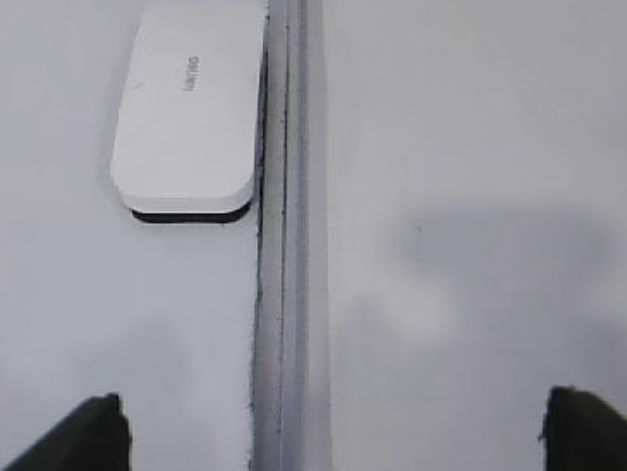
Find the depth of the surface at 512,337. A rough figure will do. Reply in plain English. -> The estimated depth of the surface at 512,337 from the camera is 35 centimetres.
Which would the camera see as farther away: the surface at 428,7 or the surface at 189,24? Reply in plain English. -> Depth comparison of the surface at 428,7 and the surface at 189,24: the farther is the surface at 428,7.
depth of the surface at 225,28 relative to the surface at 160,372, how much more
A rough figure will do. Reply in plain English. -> The depth of the surface at 225,28 minus the depth of the surface at 160,372 comes out to 8 centimetres.
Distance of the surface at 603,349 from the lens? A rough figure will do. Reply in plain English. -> In this image, the depth of the surface at 603,349 is roughly 34 centimetres.
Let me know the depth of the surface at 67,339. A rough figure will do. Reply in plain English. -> The distance between the lens and the surface at 67,339 is 34 centimetres.
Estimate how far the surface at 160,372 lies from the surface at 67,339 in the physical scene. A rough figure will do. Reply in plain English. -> The distance from the surface at 67,339 to the surface at 160,372 is 4 centimetres.
